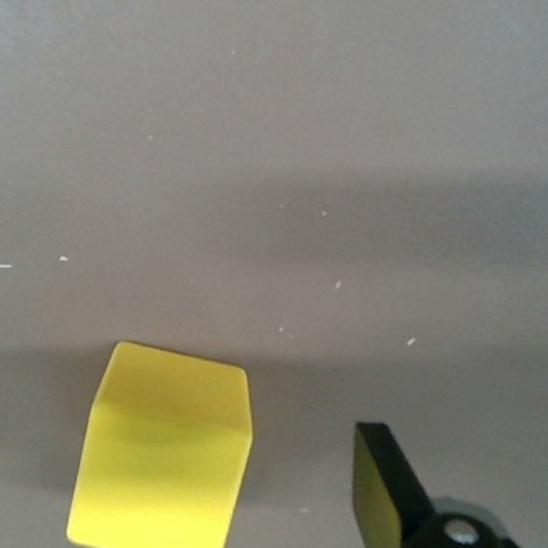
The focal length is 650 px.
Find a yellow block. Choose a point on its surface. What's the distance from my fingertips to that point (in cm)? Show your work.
Where the fingertips would meet: at (170, 438), depth ≈ 16.4 cm
Yellow block: at (162, 455), depth ≈ 19.4 cm
Ahead = object depth − fingertip depth = 19.4 − 16.4 = 3.0 cm
Right of the fingertips ≈ -0.4 cm
Down from the fingertips ≈ 1.6 cm
Distance = √(ahead² + right² + down²) = √(3.0² + (-0.4)² + 1.6²) = 3.4 cm
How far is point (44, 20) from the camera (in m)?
0.218
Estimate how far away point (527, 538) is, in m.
0.253
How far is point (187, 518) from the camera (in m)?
0.198
